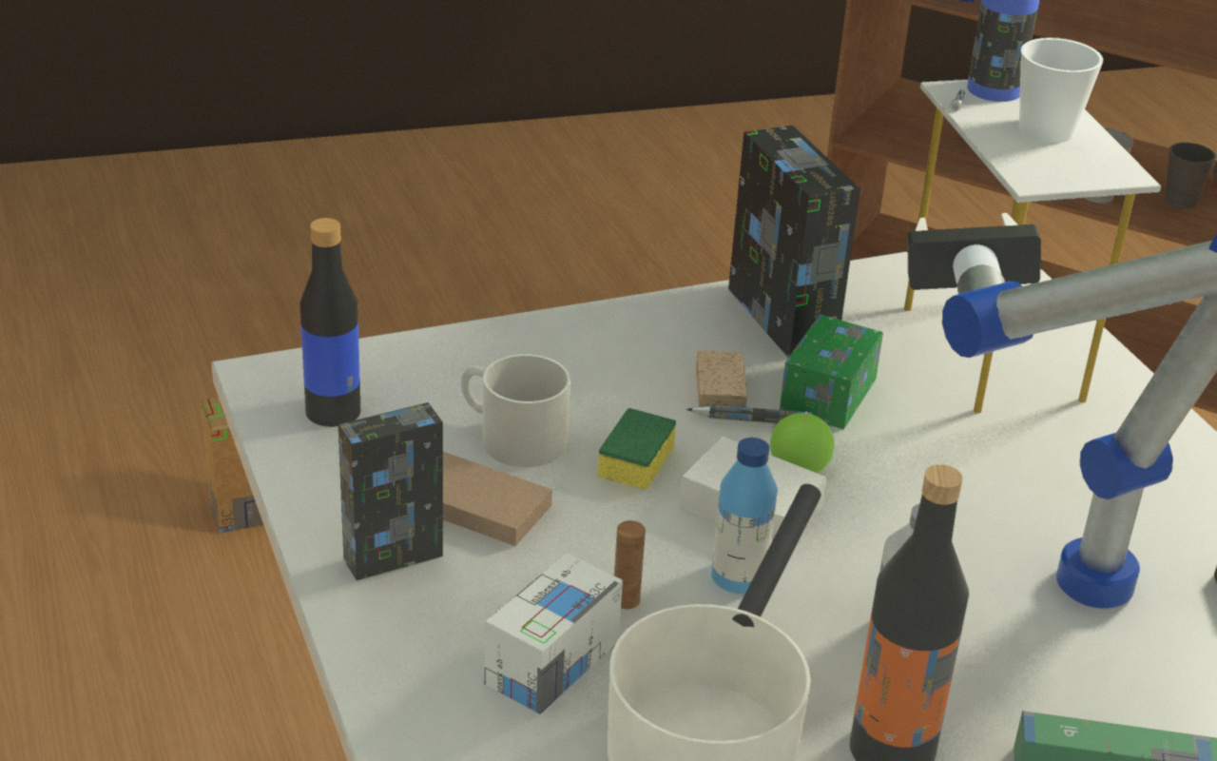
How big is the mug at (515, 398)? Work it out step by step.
True size ~ 12.1 cm
Opposite edges: (515, 355), (515, 465)
Size in pixels = 465 - 355 = 110 px
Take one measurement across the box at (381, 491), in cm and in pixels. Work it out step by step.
True size ~ 9.7 cm
Opposite edges: (340, 493), (442, 489)
Size in pixels = sqrt((442 - 340)**2 + (493 - 489)**2) = 102 px
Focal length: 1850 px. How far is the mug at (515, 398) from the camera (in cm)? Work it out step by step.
Depth = focal length * true size / size in pixels = 1850 * 12.1 / 110 = 203.5 cm
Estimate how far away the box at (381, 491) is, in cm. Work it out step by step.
Depth = focal length * true size / size in pixels = 1850 * 9.7 / 102 = 175.9 cm
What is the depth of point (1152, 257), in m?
1.576
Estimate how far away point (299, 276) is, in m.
3.950
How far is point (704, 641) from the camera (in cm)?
165.3
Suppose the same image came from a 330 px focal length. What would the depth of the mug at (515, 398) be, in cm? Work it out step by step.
Depth = focal length * true size / size in pixels = 330 * 12.1 / 110 = 36.3 cm
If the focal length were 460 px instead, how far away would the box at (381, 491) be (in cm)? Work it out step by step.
Depth = focal length * true size / size in pixels = 460 * 9.7 / 102 = 43.7 cm
